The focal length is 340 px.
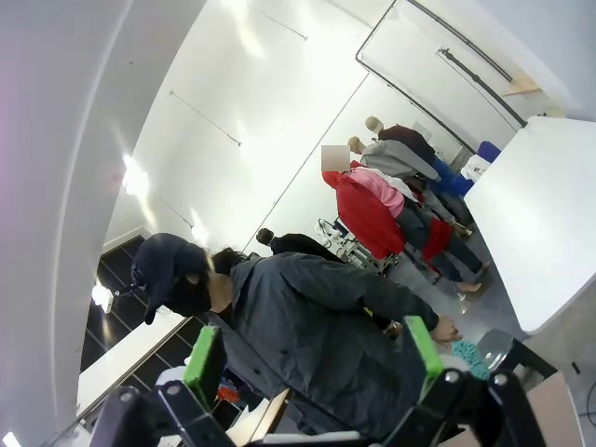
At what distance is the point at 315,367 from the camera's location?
31.25 inches

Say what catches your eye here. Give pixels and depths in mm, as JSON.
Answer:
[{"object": "person", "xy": [307, 317], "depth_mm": 829}]

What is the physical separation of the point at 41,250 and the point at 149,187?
3.861 metres

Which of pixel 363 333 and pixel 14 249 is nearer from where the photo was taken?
pixel 363 333

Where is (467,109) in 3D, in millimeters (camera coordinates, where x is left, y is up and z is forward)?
(-1785, 1285, 3075)

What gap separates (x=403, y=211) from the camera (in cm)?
238.0

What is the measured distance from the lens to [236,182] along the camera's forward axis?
16.409ft

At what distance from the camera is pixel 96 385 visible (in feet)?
15.444

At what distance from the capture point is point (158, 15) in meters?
1.677

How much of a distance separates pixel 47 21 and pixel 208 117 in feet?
11.846

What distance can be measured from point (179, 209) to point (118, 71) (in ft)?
13.328

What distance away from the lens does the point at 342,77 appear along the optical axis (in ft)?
12.606

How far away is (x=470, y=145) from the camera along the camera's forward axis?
3234 mm

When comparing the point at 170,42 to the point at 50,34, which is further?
the point at 170,42

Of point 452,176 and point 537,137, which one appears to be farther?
point 452,176

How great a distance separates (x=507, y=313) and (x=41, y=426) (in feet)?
16.976

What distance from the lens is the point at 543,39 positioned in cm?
87.2

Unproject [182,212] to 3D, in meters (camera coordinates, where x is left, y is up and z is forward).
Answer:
(2.028, 0.323, 5.618)
